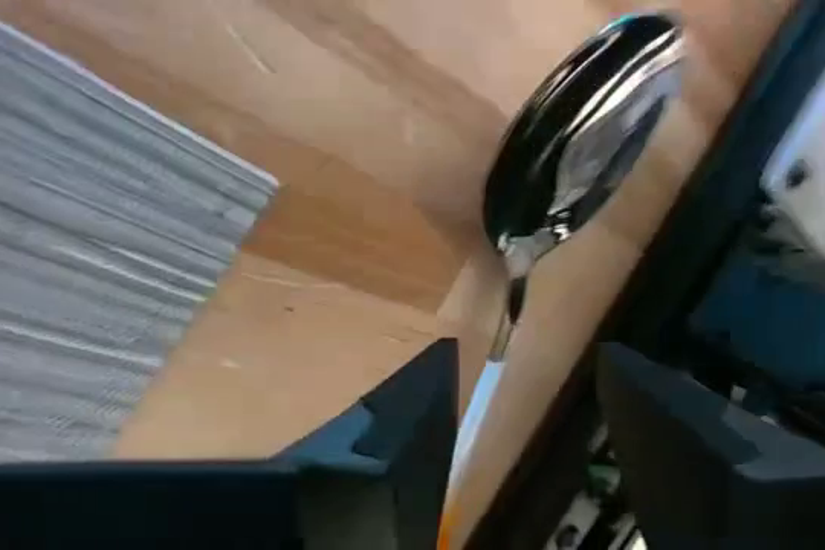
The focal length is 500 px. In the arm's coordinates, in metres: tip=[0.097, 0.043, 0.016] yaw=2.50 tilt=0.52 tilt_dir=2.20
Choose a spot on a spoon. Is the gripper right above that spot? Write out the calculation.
Spoon: at (582, 124)
Spot straight below the gripper: (454, 281)
Error right in the image: about 0.022 m
Error up in the image: about 0.045 m
Image right, in the arm's axes = (cos(yaw), sin(yaw)) = (cos(2.50), sin(2.50)) = (-0.801, 0.598)
Image up, in the arm's axes = (-sin(yaw), cos(yaw)) = (-0.598, -0.801)
Move = error right * image right + error up * image up = 0.022 * (-0.801, 0.598) + 0.045 * (-0.598, -0.801) = (-0.045, -0.023) m
Target = tip + move = (0.097, 0.043) + (-0.045, -0.023) = (0.052, 0.020) m
Distance to move = sqrt((-0.045)^2 + (-0.023)^2) = 0.051 m
Lined up (within 0.02 m)? 0.051 >= 0.02, so no
